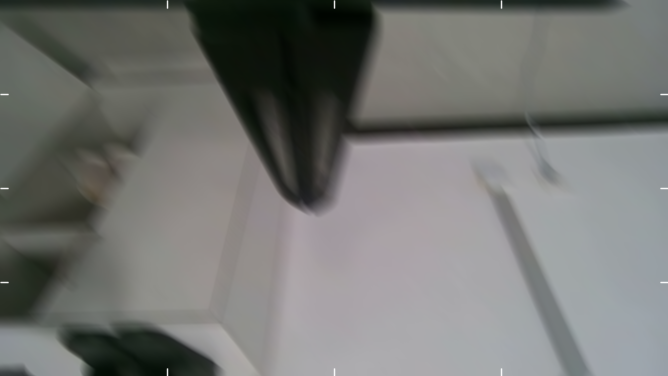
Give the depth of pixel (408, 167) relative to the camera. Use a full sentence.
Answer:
The scene depth at pixel (408, 167) is 90.1 cm.
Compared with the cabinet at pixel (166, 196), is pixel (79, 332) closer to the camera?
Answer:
Yes.
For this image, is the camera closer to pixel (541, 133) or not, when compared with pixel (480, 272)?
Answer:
No.
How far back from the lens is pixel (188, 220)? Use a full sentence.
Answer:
Measured from the camera, pixel (188, 220) is 49.2 cm away.
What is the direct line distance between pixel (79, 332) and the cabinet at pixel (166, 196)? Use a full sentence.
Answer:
The Euclidean distance from pixel (79, 332) to the cabinet at pixel (166, 196) measures 20.9 cm.
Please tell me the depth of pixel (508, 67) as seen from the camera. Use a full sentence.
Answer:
Pixel (508, 67) sits 90.1 cm from the camera.
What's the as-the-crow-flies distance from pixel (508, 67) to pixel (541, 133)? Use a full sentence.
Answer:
Pixel (508, 67) and pixel (541, 133) are 21.5 cm apart.
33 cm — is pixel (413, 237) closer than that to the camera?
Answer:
No.
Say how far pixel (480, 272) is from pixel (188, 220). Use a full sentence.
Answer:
As the crow flies, pixel (480, 272) to pixel (188, 220) is 56.1 cm.
